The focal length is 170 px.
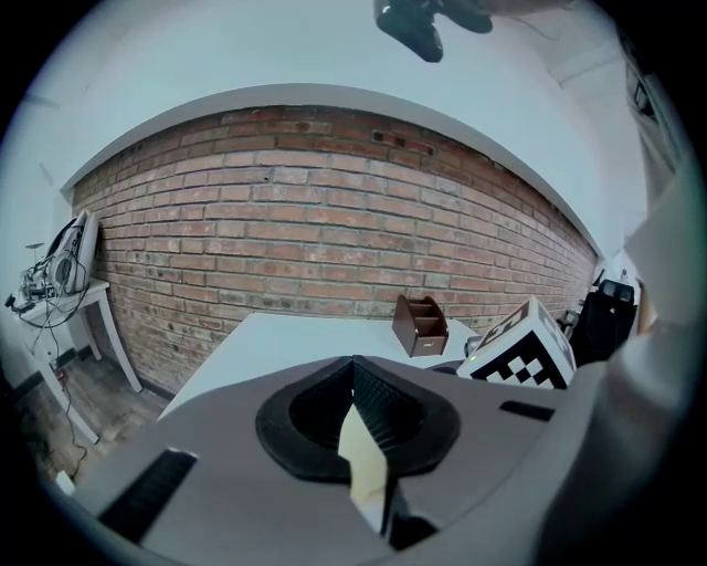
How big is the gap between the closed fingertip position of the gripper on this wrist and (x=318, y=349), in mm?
315

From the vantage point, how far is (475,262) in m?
0.587

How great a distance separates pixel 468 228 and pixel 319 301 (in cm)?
62.1

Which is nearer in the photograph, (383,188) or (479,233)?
(383,188)

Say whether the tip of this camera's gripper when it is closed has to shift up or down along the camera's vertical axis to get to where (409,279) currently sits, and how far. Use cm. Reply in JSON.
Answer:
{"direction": "up", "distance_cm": 5.8}

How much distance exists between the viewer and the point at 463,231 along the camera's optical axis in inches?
21.74

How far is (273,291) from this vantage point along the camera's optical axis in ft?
1.709

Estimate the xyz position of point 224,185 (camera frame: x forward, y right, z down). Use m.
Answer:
(0.422, -0.419, -0.313)

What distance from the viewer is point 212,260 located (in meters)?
0.471

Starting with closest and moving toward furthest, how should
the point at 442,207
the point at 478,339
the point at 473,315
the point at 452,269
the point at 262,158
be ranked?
1. the point at 478,339
2. the point at 262,158
3. the point at 442,207
4. the point at 452,269
5. the point at 473,315

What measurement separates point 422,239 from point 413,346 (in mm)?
358

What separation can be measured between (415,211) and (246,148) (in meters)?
0.602

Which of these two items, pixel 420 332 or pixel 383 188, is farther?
pixel 383 188

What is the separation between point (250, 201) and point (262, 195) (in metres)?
0.046

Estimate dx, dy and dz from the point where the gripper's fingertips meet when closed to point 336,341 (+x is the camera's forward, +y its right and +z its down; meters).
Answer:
(0.327, -0.053, 0.112)

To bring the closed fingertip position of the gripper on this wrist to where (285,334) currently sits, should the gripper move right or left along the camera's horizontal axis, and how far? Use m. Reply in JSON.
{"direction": "left", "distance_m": 0.194}

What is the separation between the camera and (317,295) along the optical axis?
54.2 centimetres

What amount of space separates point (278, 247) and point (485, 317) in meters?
0.922

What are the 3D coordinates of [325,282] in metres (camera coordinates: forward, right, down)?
(0.535, -0.089, 0.006)

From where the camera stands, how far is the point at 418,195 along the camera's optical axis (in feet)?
1.657

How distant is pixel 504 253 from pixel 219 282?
1.168 meters

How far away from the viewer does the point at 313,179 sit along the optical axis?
0.459 m

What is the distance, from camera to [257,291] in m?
0.514

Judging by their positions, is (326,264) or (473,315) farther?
(473,315)

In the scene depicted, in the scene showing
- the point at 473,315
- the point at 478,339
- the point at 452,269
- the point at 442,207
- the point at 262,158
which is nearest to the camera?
the point at 478,339

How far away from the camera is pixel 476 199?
0.530m

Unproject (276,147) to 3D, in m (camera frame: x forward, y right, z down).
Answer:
(0.417, -0.240, -0.421)
